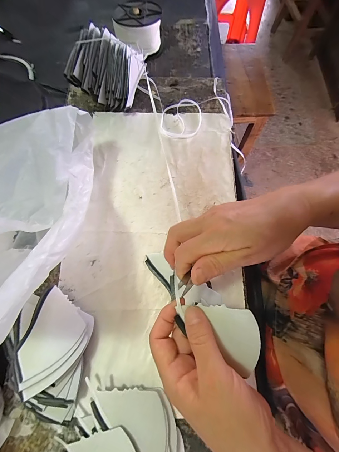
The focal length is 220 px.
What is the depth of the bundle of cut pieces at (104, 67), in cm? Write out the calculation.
Edge pixels: (73, 46), (136, 89)
Real size ~ 13.1 cm
Size in pixels = sqrt((136 - 73)**2 + (89 - 46)**2) = 76 px
Distance from the camera = focal length * real size / size in pixels = 220 * 13.1 / 76 = 37.9 cm
